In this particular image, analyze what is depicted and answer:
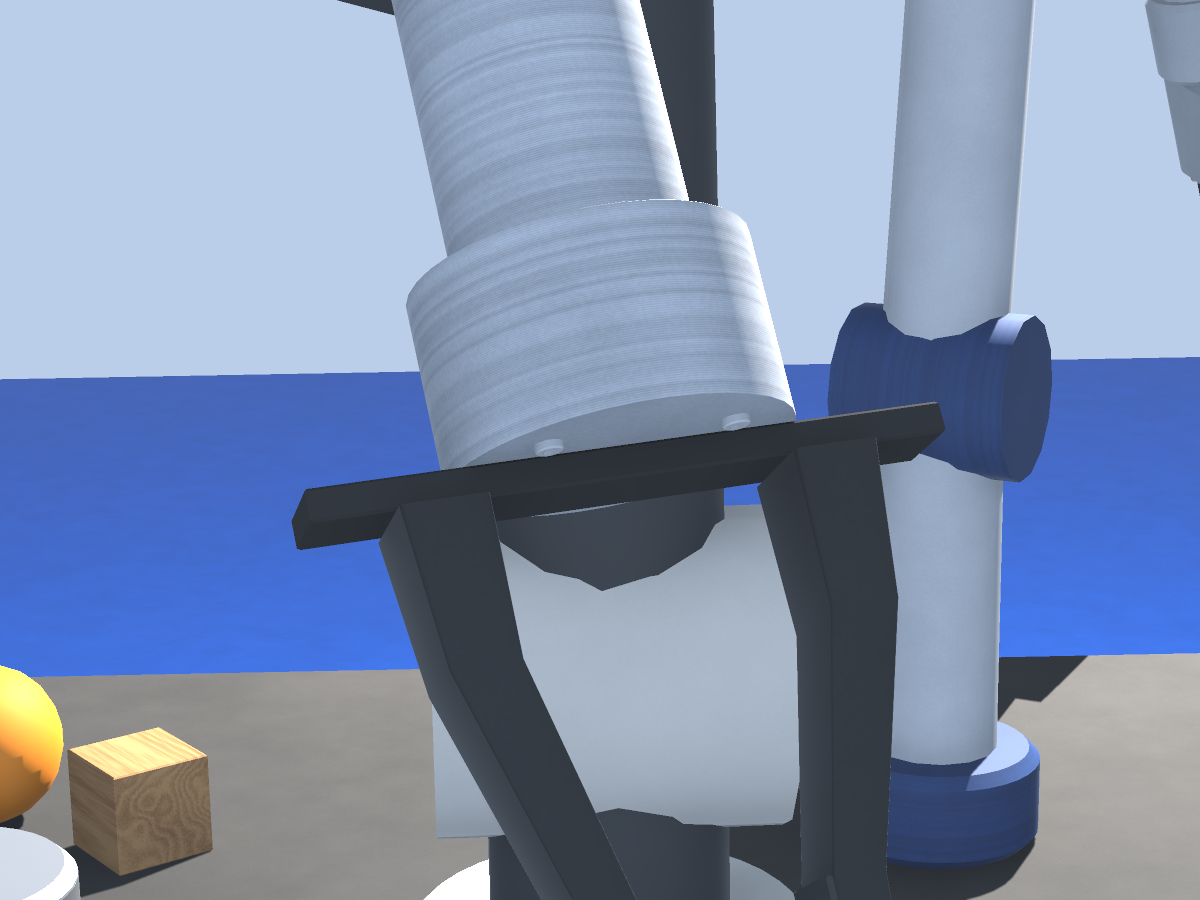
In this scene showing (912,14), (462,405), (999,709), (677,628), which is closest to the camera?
(462,405)

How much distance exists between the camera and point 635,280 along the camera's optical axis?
0.42m

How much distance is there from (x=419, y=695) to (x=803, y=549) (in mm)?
657

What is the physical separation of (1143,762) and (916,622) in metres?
0.16

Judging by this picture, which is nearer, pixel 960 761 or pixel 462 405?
pixel 462 405

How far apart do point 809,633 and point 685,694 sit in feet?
0.89

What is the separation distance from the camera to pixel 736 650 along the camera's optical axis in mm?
712

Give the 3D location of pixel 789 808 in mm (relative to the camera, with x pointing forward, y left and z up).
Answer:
(735, -56, -105)

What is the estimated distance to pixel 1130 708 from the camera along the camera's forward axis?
3.451 ft

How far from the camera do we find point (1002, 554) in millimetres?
3981

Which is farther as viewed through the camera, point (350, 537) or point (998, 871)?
point (998, 871)

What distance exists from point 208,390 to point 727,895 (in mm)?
4558

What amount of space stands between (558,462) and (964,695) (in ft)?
1.61

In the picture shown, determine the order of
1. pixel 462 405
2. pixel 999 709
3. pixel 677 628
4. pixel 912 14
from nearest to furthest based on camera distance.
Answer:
pixel 462 405 < pixel 677 628 < pixel 912 14 < pixel 999 709

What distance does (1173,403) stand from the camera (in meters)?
4.99

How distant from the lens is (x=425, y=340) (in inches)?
17.14

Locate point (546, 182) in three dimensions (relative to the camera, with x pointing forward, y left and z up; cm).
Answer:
(43.2, 0.9, 4.6)

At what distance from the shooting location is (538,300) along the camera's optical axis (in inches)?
16.45

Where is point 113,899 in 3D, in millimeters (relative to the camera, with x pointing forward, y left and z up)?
(879, 171, -158)

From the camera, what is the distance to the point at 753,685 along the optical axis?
0.71 meters

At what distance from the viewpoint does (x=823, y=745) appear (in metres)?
0.43

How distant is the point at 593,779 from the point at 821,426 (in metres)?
0.29
